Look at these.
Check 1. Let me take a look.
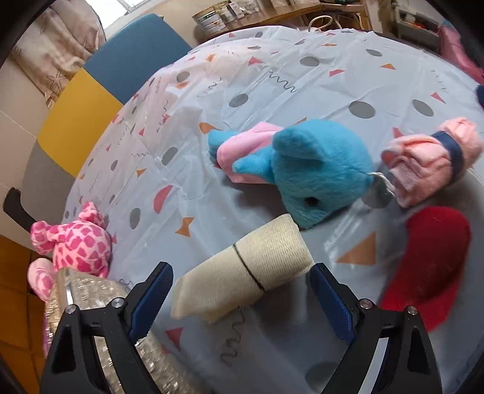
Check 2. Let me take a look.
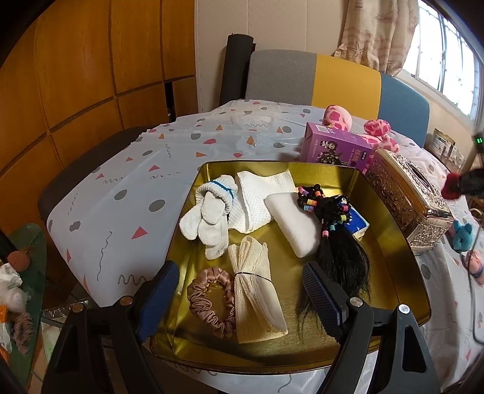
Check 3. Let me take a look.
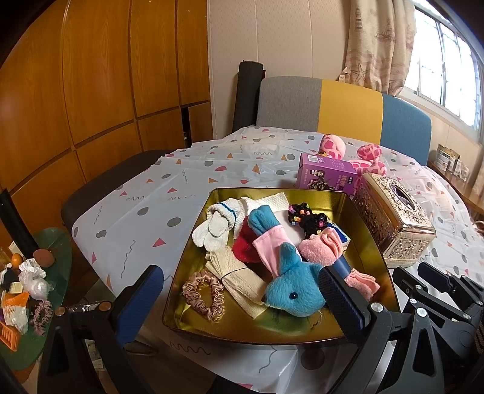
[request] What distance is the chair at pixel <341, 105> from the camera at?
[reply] 79.6 centimeters.
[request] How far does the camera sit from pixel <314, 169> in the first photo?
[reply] 8.7 centimeters.
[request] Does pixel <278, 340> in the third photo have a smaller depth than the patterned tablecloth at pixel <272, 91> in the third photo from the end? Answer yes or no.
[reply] Yes.
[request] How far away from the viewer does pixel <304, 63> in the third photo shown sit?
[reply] 91.1 centimeters.
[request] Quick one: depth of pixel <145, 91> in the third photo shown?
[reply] 77.1 centimeters.
